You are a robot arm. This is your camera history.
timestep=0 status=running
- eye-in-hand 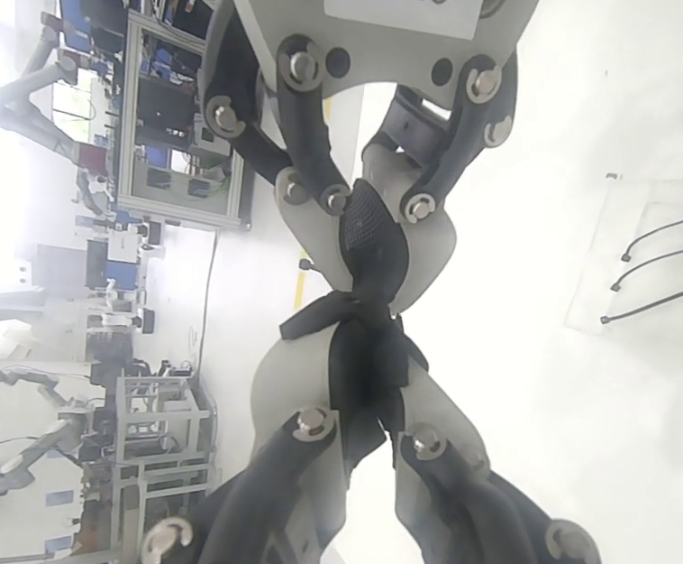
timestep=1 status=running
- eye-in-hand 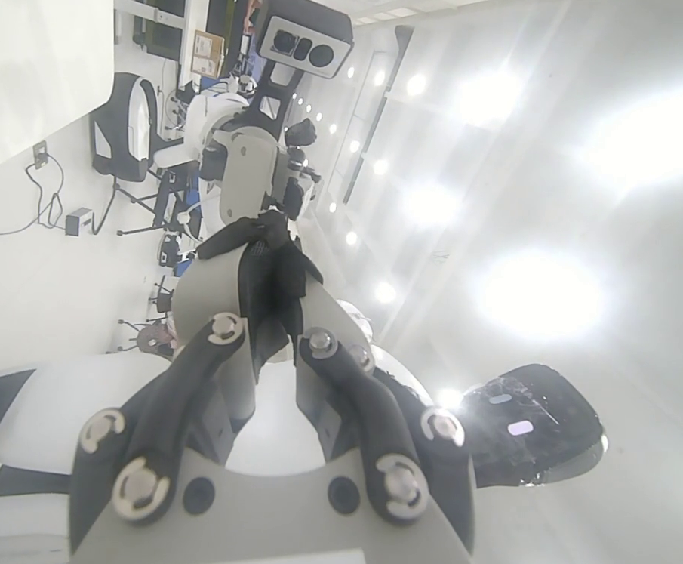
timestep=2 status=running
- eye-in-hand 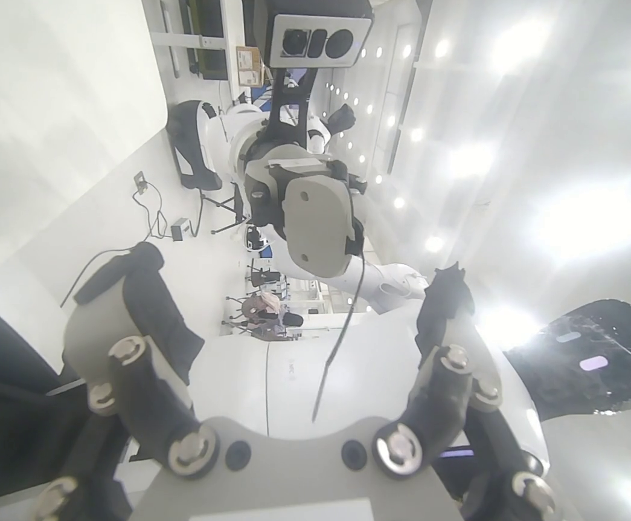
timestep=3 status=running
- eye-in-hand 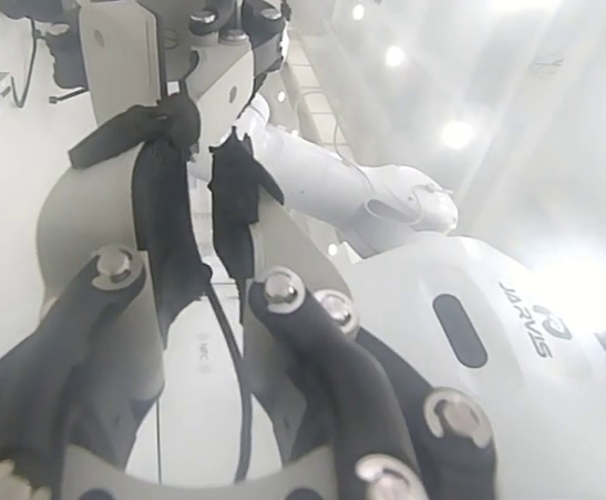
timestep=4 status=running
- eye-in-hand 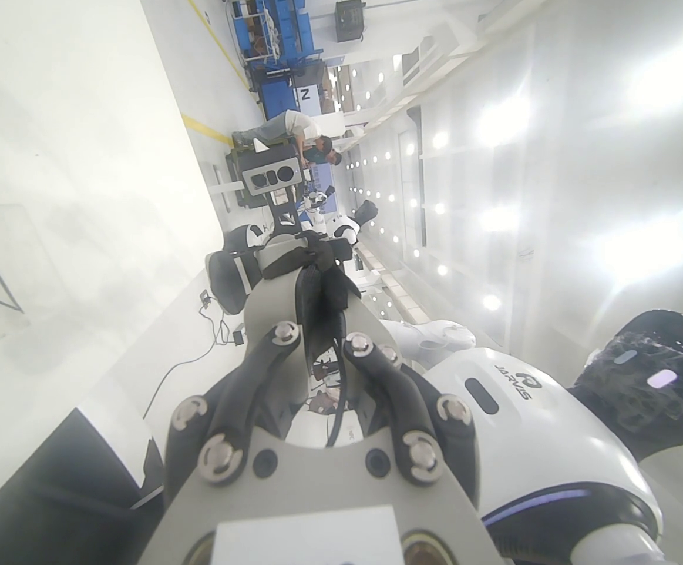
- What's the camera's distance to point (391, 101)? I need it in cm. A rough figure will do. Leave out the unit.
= 621
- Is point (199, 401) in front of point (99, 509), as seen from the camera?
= Yes
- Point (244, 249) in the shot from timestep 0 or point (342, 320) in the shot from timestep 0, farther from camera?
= point (244, 249) in the shot from timestep 0
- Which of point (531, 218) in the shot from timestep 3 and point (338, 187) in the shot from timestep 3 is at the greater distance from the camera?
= point (531, 218) in the shot from timestep 3
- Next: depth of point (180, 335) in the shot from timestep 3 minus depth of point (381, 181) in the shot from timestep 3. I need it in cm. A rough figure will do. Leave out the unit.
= -17
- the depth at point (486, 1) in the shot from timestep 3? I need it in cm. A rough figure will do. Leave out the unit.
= 520
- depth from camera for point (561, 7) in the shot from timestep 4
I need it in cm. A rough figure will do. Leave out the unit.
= 371
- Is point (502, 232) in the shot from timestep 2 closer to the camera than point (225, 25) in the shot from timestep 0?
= No
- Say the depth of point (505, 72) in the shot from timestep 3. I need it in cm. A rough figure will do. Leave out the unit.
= 524
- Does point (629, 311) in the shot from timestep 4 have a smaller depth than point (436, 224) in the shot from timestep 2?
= Yes
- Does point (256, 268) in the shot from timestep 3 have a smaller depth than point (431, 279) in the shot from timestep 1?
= Yes
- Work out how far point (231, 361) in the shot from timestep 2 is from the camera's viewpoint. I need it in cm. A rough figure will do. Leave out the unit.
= 44
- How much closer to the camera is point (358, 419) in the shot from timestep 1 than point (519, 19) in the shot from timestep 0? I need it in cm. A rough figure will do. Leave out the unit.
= 2
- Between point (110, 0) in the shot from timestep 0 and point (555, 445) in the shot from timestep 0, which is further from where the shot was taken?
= point (110, 0) in the shot from timestep 0
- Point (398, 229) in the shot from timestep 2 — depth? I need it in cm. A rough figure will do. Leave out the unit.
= 649
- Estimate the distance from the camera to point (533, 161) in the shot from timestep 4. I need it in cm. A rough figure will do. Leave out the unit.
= 433
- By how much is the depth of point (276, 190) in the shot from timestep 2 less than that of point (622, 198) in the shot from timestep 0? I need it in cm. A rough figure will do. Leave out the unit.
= 9
